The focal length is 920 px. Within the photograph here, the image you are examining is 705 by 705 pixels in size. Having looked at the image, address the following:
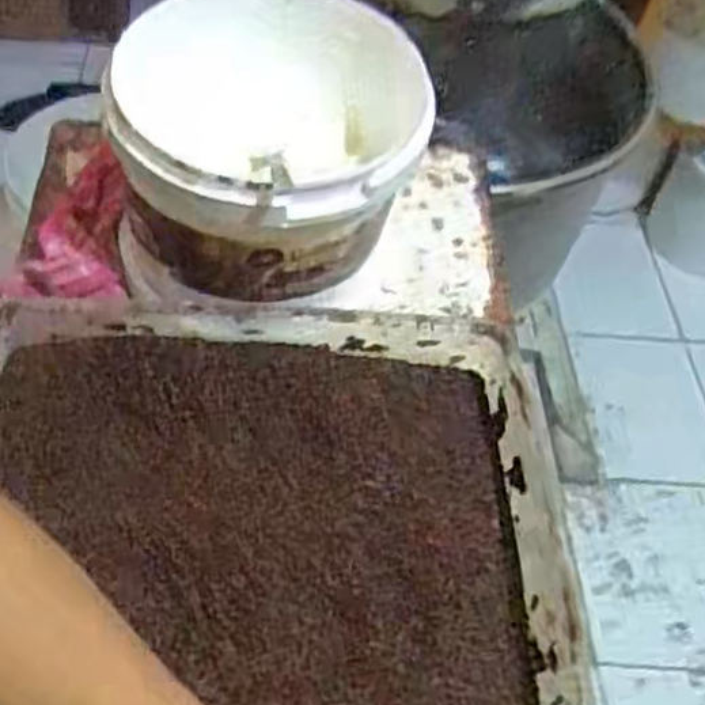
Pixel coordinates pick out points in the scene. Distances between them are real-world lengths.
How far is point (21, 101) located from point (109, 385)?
1.57 meters

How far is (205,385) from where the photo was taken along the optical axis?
24.81 inches

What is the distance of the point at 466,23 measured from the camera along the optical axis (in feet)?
3.63

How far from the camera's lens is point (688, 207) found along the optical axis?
6.766ft

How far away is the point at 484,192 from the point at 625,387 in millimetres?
1173

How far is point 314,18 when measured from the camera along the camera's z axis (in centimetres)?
73.8

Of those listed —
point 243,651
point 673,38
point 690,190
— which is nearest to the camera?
point 243,651

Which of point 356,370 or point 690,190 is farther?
point 690,190

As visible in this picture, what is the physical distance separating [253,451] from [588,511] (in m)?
1.17

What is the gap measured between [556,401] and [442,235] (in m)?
1.05

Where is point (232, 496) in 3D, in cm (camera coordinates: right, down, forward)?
(-7.9, 9.2, 59.5)

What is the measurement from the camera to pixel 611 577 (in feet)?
5.20

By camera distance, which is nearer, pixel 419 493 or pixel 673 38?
pixel 419 493

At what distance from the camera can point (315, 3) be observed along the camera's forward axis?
0.72 m

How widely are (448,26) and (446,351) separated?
1.923ft

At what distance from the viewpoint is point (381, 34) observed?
2.497 ft

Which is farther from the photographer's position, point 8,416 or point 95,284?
point 95,284

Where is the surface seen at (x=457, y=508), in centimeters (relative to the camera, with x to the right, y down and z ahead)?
(6.3, 9.9, 62.1)

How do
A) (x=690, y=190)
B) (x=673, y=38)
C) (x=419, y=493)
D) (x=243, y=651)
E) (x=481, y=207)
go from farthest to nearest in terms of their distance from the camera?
(x=690, y=190) > (x=673, y=38) > (x=481, y=207) > (x=419, y=493) > (x=243, y=651)

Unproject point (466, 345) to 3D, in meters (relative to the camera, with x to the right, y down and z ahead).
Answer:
(0.075, -0.006, 0.668)

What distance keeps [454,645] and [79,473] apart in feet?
0.82

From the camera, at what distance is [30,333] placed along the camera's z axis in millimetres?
619

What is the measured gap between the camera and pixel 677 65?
1742mm
